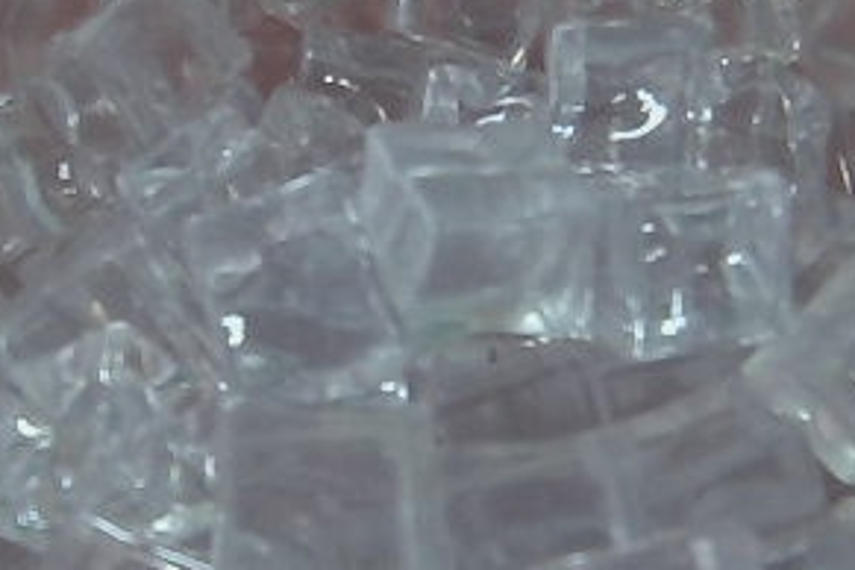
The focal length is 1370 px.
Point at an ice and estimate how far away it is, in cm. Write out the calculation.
Location: (330, 536)
Edge pixels: (221, 515), (439, 515)
Span in pixels = 439 - 221 = 218 px
True span ~ 2.3 cm
Distance = focal length * true span / span in pixels = 1370 * 2.3 / 218 = 14.5 cm
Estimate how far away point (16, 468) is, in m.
0.14
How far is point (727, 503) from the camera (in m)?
0.15
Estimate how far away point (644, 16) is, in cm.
21.5
